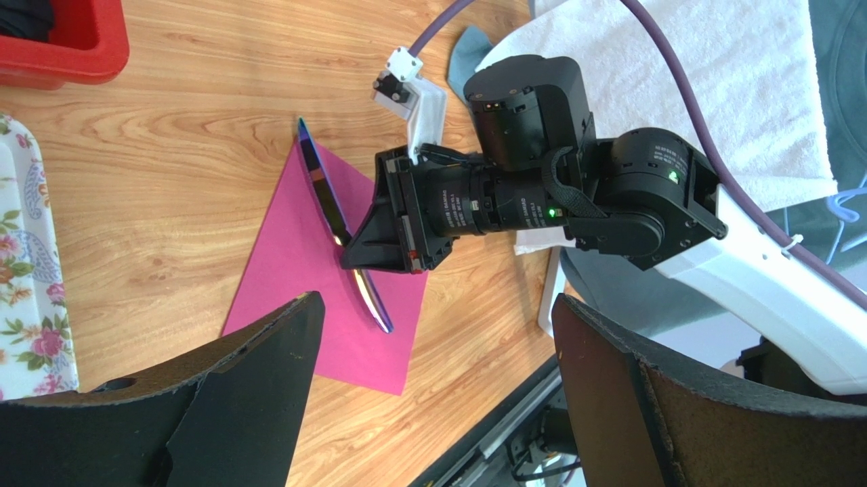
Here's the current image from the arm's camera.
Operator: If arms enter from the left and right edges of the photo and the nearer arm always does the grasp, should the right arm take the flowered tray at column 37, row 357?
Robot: no
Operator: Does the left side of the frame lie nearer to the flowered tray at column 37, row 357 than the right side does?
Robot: yes
